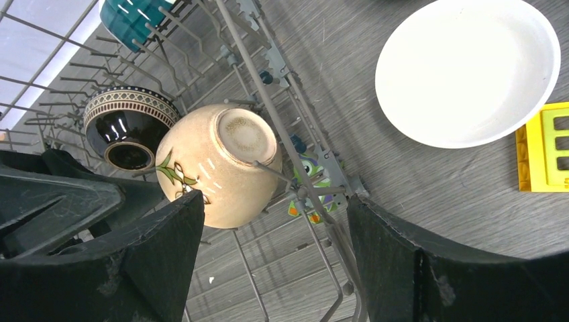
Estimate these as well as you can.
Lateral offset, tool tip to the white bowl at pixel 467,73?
right by 14.7 cm
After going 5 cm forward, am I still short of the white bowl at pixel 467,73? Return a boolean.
true
